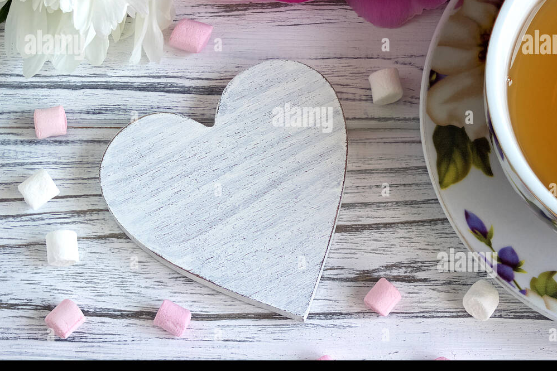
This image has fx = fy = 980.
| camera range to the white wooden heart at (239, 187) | 38.9 centimeters |
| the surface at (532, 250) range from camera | 36.7 centimeters |
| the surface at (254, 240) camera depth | 38.6 centimeters |
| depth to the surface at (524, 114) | 36.6 centimeters |
